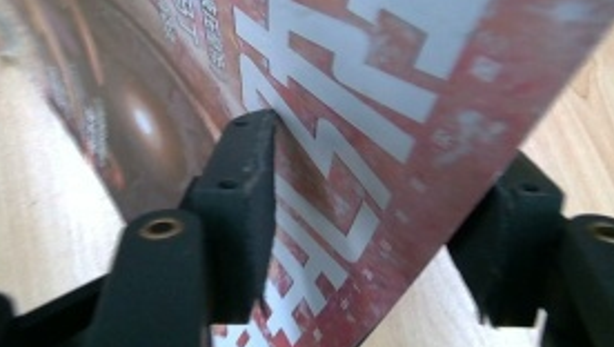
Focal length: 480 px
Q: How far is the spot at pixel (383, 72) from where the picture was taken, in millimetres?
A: 75
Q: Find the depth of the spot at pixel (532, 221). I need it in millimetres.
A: 73
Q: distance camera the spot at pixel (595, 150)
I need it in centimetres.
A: 28.0
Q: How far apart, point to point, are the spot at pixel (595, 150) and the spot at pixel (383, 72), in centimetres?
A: 25.8
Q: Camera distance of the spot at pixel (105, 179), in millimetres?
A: 258
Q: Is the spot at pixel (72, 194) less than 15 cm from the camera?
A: No
